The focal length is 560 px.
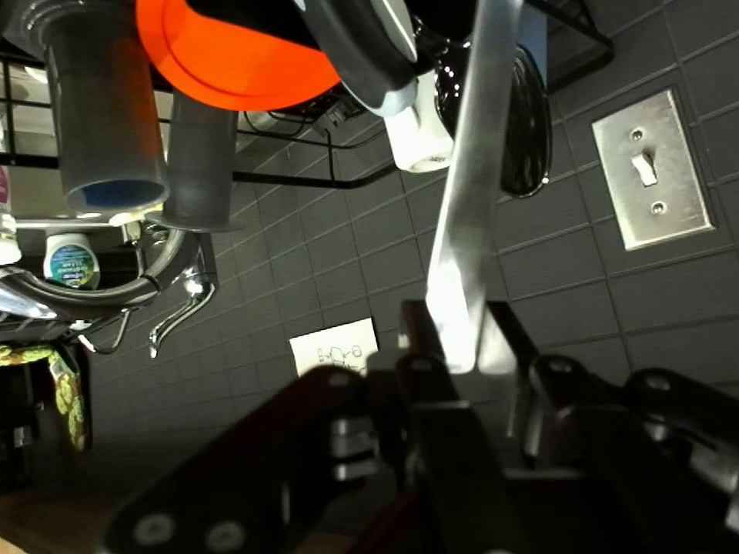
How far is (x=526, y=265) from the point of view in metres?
0.54

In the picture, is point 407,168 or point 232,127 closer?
point 232,127

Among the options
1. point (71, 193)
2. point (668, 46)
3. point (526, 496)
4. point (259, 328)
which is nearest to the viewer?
point (526, 496)

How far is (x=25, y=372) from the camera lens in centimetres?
190.0

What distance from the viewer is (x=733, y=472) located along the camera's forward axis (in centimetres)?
10.5

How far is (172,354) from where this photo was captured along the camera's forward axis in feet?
3.71

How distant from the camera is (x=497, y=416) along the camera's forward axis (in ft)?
1.89

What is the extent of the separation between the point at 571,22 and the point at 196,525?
0.39m

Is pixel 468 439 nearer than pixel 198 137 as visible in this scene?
Yes

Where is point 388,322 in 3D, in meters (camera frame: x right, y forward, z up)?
(0.022, 0.677, -0.054)

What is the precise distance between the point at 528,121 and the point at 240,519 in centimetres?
22.1

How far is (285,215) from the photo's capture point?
0.81 m

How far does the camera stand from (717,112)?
41.4cm

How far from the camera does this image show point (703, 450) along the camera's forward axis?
110mm

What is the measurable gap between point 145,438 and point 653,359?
113.2 centimetres

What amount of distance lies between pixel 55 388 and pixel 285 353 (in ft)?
3.90

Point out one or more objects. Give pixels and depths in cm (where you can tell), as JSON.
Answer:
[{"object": "metal utensil", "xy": [477, 153]}, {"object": "tiled wall", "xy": [673, 299], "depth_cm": 44.5}, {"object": "light switch", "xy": [652, 171], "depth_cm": 44.6}]

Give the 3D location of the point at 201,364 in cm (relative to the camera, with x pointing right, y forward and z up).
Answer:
(-31.3, 104.4, -16.3)
